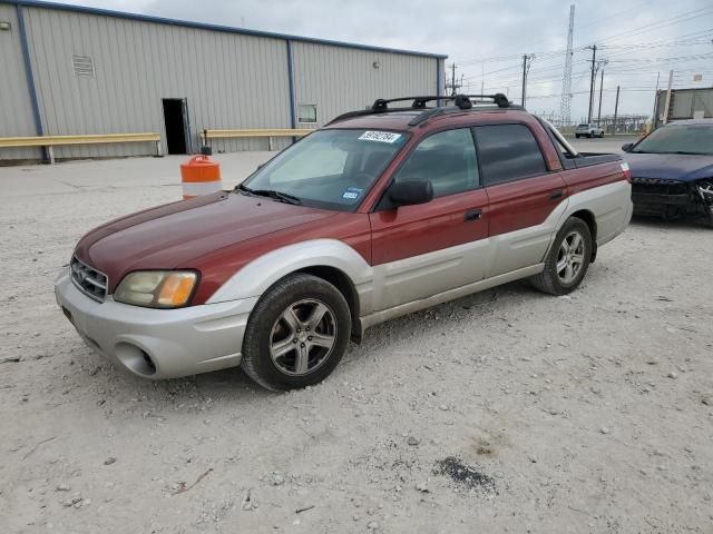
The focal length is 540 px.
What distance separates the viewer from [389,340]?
4031 mm

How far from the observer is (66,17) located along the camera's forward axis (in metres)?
18.3

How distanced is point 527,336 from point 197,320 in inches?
97.4

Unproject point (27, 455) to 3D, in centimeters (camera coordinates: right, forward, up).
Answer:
(-163, 269, -94)

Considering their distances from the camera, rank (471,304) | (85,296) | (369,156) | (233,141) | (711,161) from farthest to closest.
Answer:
(233,141)
(711,161)
(471,304)
(369,156)
(85,296)

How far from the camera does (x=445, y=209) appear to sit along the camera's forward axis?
150 inches

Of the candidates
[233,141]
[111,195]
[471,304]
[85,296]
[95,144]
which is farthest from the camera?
[233,141]

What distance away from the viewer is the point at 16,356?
12.3 feet

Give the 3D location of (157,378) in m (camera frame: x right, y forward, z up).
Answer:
(-1.06, 2.90, -0.60)

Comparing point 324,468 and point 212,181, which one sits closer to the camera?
point 324,468

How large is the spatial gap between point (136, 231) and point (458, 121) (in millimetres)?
2434

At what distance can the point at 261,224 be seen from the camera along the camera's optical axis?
10.7 ft

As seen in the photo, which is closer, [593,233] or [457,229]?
[457,229]

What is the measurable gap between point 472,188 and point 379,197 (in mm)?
906

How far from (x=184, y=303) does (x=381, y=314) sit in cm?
134

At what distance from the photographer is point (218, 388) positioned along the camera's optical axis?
3.34m

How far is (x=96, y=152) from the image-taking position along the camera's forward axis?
19.8m

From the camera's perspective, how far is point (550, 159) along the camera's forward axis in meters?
4.67

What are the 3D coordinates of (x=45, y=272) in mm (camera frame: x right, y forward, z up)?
(-3259, 5668, -52)

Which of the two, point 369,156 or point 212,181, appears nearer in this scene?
point 369,156

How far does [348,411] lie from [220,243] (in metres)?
1.20

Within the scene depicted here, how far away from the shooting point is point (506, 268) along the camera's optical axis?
4367 millimetres

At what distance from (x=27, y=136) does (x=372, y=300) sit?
19069 mm
